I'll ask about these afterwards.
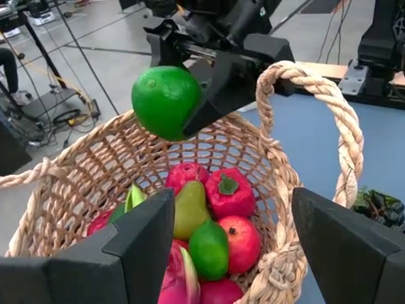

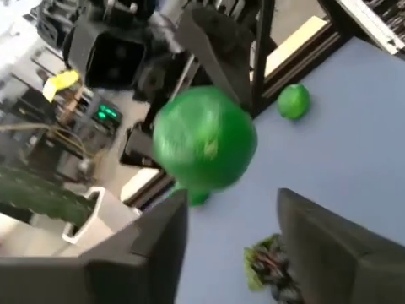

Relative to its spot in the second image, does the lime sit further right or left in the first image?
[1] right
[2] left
2
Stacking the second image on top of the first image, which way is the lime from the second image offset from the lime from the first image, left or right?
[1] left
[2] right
2
